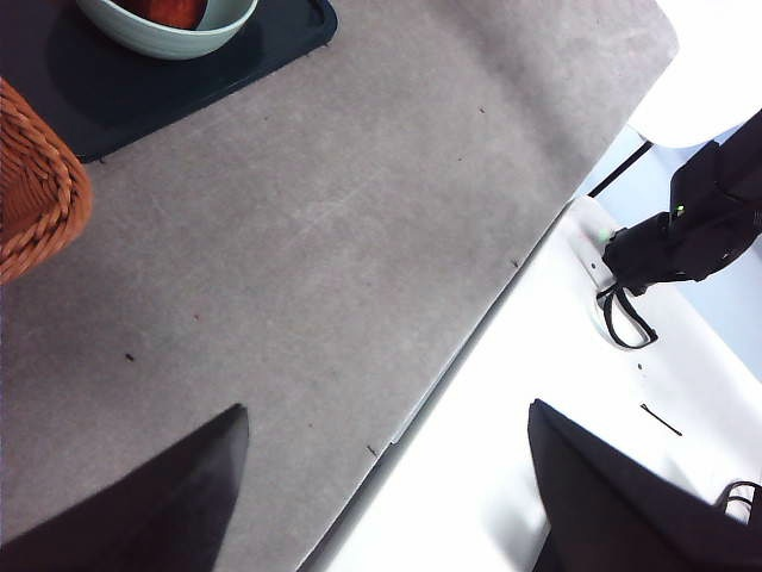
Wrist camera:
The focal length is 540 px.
Question: After the wrist spins the camera 180 degrees about its viewing axis, where does the dark tray at (101, 94) appear, left or right? Format: JSON
Answer: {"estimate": "right"}

Question: To centre the wicker basket at (45, 199) in a zoomed-in view, which direction should the view window pan, right or left? Format: JSON
Answer: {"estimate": "left"}

